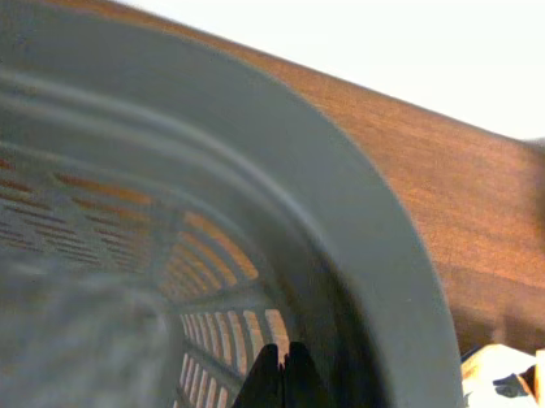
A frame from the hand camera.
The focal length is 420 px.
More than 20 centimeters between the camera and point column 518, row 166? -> Yep
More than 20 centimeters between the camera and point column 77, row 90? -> Nope
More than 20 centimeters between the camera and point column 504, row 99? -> Yep
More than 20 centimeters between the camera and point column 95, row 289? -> Yep
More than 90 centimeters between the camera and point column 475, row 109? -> Nope
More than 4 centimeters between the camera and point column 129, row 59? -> Yep
